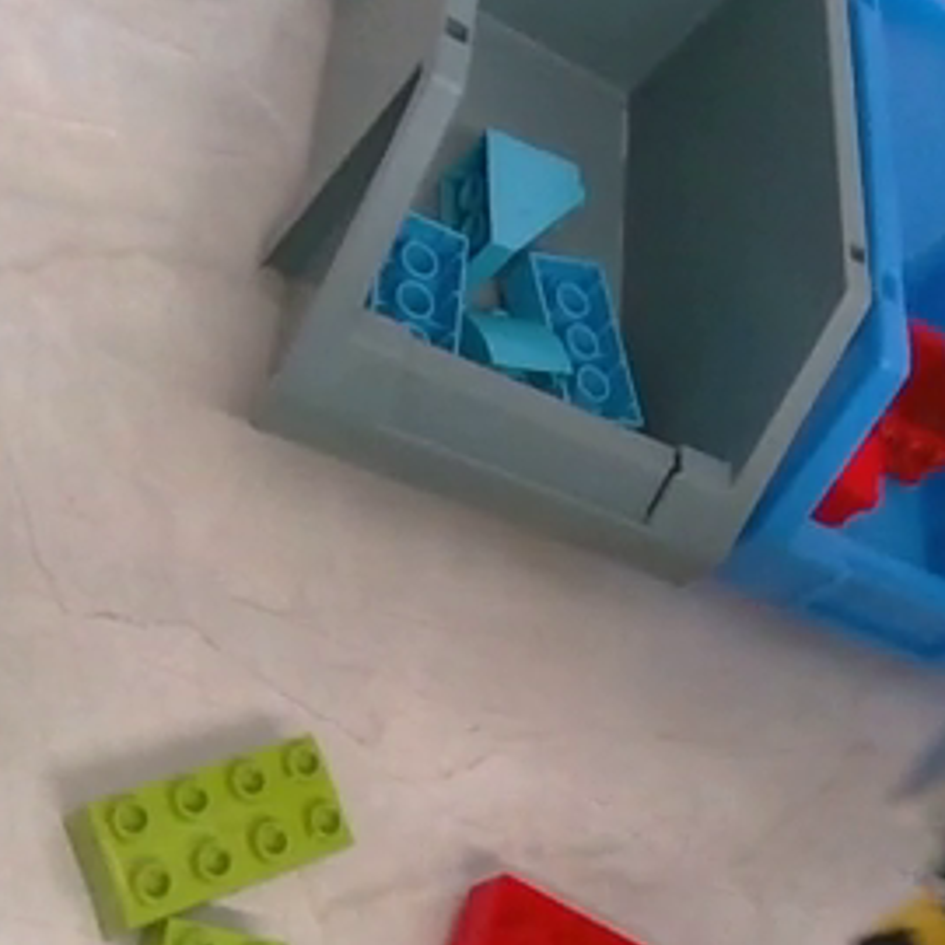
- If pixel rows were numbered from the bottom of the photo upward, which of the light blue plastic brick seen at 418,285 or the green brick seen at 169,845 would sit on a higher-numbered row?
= the light blue plastic brick
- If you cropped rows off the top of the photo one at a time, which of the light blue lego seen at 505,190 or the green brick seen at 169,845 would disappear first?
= the light blue lego
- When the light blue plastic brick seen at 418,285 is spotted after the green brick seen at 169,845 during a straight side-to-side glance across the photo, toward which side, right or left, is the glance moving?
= right
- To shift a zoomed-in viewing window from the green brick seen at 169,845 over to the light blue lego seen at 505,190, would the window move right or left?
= right
